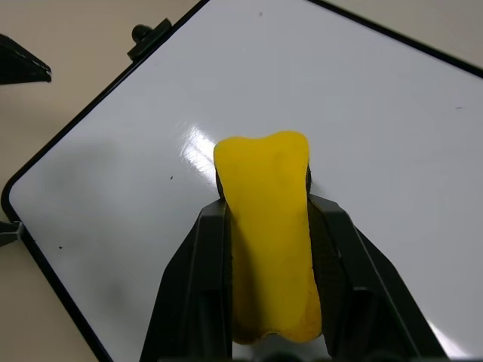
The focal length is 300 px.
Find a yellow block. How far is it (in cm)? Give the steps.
Location: (269, 226)
Edge pixels: (260, 138), (274, 333)
Size in pixels = sqrt((274 - 260)**2 + (333 - 138)**2) = 196 px
Actual size ~ 6.2 cm
Depth = focal length * actual size / size in pixels = 300 * 6.2 / 196 = 9.5 cm
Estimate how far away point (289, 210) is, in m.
0.093
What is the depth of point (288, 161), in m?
0.101
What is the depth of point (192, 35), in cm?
15.8
